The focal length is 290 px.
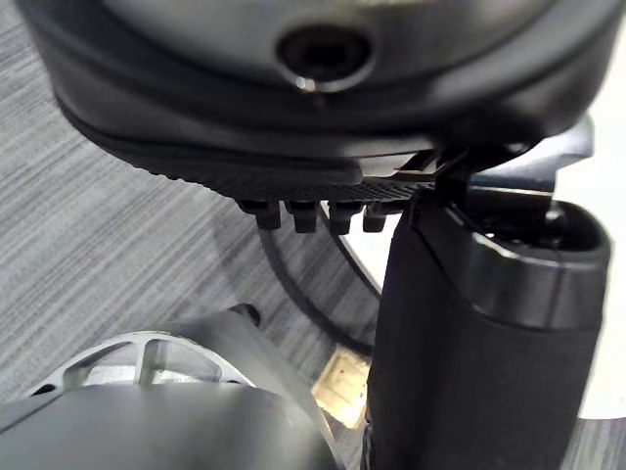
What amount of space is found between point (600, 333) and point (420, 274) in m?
0.03

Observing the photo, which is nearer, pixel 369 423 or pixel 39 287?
pixel 369 423

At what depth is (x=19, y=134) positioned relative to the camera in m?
0.52

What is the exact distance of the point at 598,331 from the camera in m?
0.05

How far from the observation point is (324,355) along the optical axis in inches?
23.59

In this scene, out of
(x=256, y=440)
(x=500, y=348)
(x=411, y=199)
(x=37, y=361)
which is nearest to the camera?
(x=500, y=348)

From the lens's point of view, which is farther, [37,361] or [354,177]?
[37,361]

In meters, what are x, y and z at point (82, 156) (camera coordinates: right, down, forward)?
(-0.454, -0.179, 0.540)

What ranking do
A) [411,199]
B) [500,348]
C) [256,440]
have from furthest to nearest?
[256,440] → [411,199] → [500,348]

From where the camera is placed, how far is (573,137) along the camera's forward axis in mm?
49

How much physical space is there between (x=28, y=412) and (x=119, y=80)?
0.12 m

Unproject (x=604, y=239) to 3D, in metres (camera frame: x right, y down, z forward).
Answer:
(0.046, -0.002, 0.048)

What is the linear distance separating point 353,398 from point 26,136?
79.5 centimetres

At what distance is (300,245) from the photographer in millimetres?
618

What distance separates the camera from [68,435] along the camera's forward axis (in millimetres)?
83

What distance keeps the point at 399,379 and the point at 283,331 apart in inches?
21.51

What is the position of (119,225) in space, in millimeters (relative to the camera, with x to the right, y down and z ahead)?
(-381, -49, 539)

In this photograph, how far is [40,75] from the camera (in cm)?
53.7

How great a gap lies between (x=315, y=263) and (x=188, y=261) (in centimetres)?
25.0

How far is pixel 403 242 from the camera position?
0.215ft

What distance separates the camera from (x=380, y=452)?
7.3cm

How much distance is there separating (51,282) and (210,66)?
65.2 centimetres

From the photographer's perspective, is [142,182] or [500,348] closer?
[500,348]
